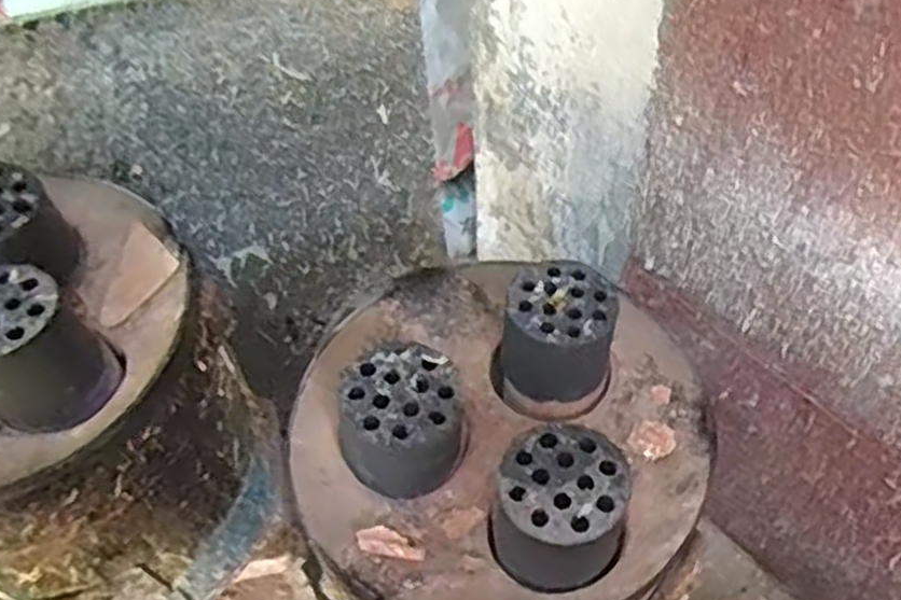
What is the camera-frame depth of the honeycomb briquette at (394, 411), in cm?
70.4
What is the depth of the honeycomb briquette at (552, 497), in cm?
66.0
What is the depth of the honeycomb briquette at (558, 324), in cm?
76.8
